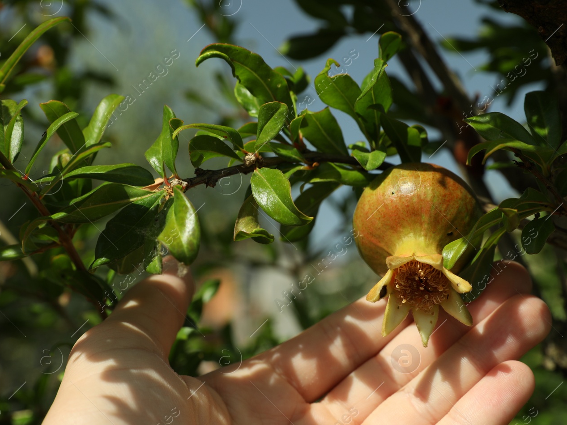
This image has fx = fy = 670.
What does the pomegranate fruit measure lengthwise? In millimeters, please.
Estimated 62 mm.

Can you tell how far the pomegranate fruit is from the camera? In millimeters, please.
Looks like 226 mm.

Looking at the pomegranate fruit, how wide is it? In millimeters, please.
Around 40 mm across.

